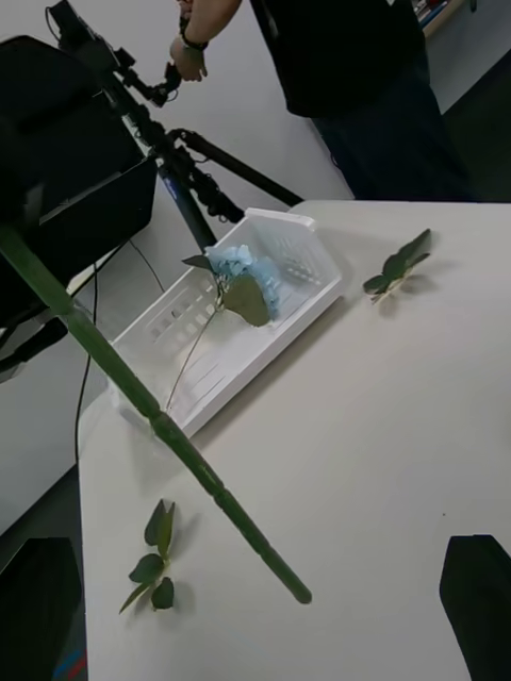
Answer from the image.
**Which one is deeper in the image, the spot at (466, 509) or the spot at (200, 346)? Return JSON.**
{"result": "spot at (200, 346)"}

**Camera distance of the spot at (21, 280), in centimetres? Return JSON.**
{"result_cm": 13.2}

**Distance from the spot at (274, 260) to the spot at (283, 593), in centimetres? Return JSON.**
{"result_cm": 56.1}

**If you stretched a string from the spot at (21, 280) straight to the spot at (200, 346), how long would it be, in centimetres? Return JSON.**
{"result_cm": 62.9}

